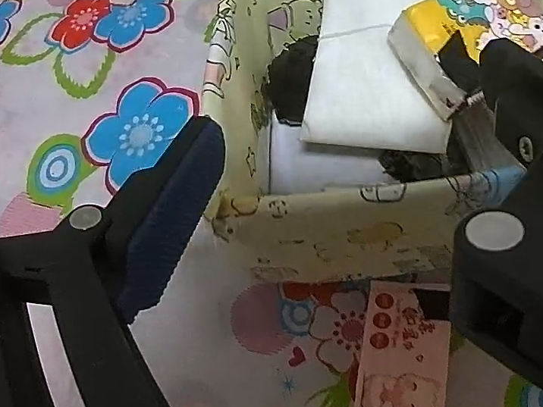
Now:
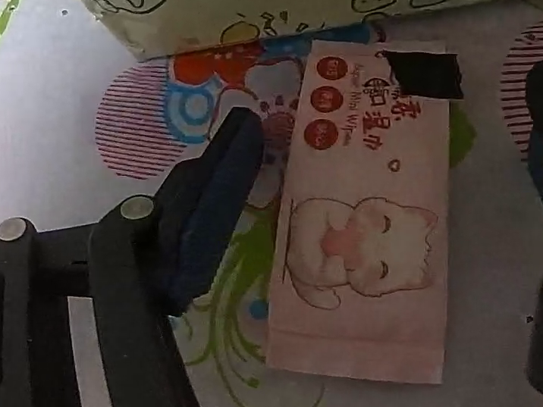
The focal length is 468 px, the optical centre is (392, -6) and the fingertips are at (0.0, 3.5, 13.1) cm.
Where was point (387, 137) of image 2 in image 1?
[416, 343]
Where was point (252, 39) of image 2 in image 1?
[334, 279]
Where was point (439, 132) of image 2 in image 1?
[444, 340]
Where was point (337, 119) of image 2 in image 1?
[388, 332]
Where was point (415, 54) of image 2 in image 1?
[432, 291]
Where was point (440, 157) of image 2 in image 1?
[444, 353]
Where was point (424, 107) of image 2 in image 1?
[436, 326]
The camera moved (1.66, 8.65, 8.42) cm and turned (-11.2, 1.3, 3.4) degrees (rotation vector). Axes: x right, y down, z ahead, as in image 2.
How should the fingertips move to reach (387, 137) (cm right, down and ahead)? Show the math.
Match in image 1: (416, 343)
Lens distortion: too large to triangulate
Depth by eye: about 11.3 cm
Right of the camera = (x - centre x) * depth / focal length = (387 - 392) * 11.3 / 468 = -0.1 cm
Down from the camera = (y - centre y) * depth / focal length = (137 - (-6)) * 11.3 / 468 = 3.5 cm
From the fingertips = (right, down, depth) - fingertips = (-0.1, 3.5, 11.3) - (0.0, 3.5, 13.1) = (-0.1, 0.0, -1.8) cm
Between the fingers? yes
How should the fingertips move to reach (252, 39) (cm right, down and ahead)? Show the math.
Match in image 1: (334, 279)
Lens distortion: too large to triangulate
Depth by eye: about 13.2 cm
Right of the camera: about -4.1 cm
Down from the camera: about 1.3 cm
From the fingertips = (right, down, depth) - fingertips = (-4.1, 1.3, 13.2) - (0.0, 3.5, 13.1) = (-4.1, -2.2, 0.1) cm
Between the fingers? no
